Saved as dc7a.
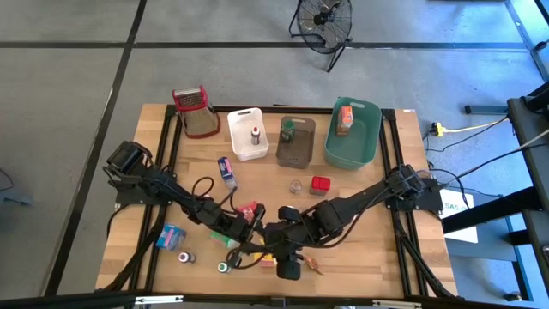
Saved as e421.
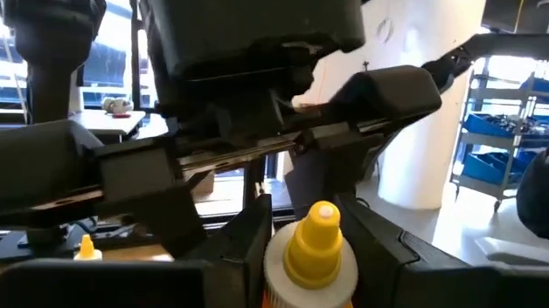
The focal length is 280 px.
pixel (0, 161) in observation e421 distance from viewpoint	81 millimetres
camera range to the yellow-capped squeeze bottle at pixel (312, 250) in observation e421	68 millimetres
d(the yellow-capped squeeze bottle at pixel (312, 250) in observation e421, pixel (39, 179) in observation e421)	82 millimetres
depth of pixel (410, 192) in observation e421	3026 millimetres
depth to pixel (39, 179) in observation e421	83 millimetres
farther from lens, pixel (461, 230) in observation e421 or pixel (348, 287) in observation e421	pixel (461, 230) in observation e421
